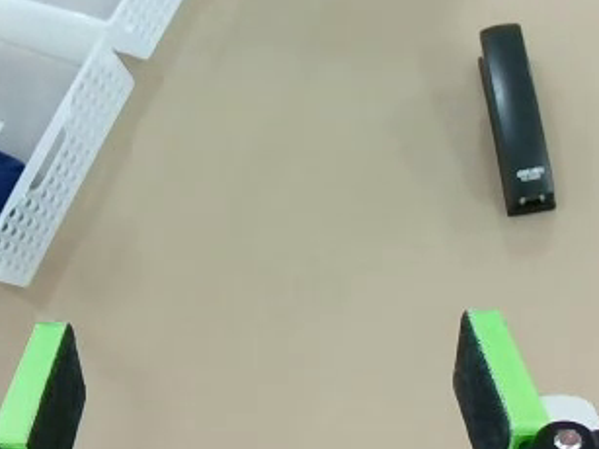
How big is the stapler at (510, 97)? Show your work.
Physical span ≈ 11.9 cm
Edge pixels: (497, 26), (532, 211)
Apparent span = sqrt((532 - 497)^2 + (211 - 26)^2) = 188 px
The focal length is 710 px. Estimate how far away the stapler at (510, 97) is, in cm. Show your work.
Depth = focal length * physical span / apparent span = 710 * 11.9 / 188 = 44.9 cm
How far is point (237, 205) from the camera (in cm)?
51.0
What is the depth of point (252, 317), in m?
0.471
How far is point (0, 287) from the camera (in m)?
0.548
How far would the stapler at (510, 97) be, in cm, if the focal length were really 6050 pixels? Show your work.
Depth = focal length * physical span / apparent span = 6050 * 11.9 / 188 = 383.0 cm
